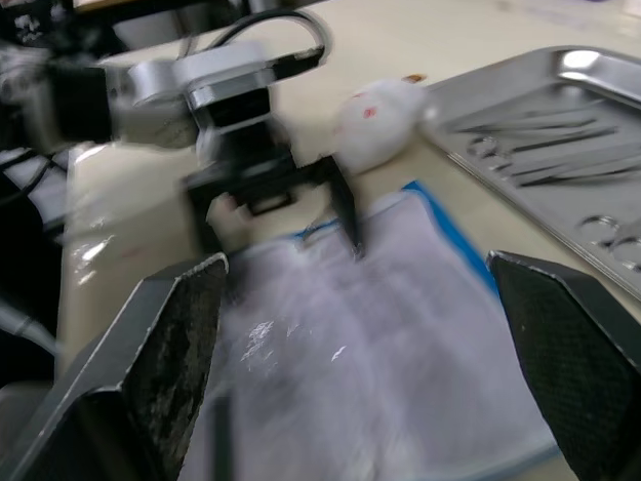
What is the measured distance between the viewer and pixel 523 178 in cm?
28.9

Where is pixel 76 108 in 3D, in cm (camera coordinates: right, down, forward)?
(-16.1, -8.7, 25.9)

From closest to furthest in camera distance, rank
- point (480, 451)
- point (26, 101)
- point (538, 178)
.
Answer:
point (480, 451) → point (26, 101) → point (538, 178)

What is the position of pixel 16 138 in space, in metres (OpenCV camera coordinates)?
(-0.198, -0.066, 0.255)

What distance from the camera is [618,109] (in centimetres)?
34.7

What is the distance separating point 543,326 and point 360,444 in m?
0.118

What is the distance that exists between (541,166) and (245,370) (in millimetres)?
256

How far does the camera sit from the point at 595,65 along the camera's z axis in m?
0.377

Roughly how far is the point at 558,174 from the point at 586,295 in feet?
0.856

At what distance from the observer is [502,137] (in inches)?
13.03

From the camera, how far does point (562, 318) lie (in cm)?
7.1

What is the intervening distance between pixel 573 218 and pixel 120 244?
1.039ft

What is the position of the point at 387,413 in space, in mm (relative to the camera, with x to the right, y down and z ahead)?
(29, 77, 177)

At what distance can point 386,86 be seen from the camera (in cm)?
29.9

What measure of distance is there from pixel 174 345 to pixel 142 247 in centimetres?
25.0

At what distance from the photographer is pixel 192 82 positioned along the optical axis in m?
0.222

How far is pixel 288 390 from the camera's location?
0.625 feet

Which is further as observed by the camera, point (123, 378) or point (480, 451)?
point (480, 451)

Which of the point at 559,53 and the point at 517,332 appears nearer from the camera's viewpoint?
the point at 517,332

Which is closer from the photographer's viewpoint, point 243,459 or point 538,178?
point 243,459

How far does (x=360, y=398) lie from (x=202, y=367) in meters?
0.121

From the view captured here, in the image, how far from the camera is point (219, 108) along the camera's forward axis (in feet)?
0.745

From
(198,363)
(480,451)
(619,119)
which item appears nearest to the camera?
(198,363)
